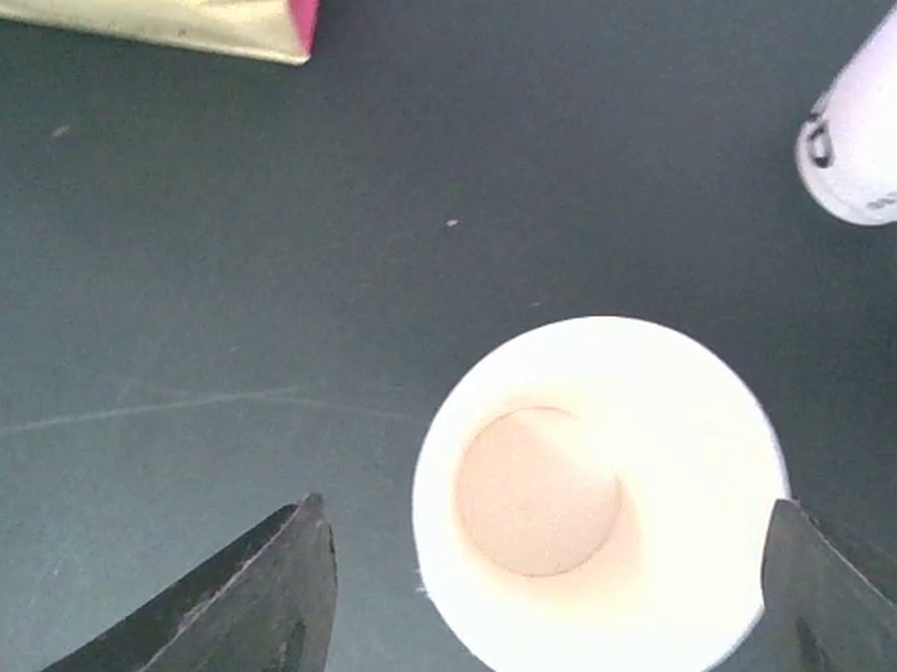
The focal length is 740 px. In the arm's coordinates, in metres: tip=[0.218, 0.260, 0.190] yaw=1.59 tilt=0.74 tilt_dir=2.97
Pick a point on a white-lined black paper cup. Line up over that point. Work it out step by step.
White-lined black paper cup: at (594, 511)
Going straight down, the gripper lands at: (466, 509)
Offset right in the picture: about 0.047 m
Offset up in the picture: about -0.002 m
Picture right, in the arm's axes = (cos(yaw), sin(yaw)) = (cos(1.59), sin(1.59)) = (-0.019, 1.000)
Picture up, in the arm's axes = (-sin(yaw), cos(yaw)) = (-1.000, -0.019)
Move = offset right * picture right + offset up * picture up = 0.047 * (-0.019, 1.000) + (-0.002) * (-1.000, -0.019) = (0.001, 0.047) m
Target = tip + move = (0.218, 0.260) + (0.001, 0.047) = (0.219, 0.307) m
Length of the move = sqrt(0.001^2 + 0.047^2) = 0.047 m
Lined up already (within 0.02 m)? 0.047 >= 0.02, so no
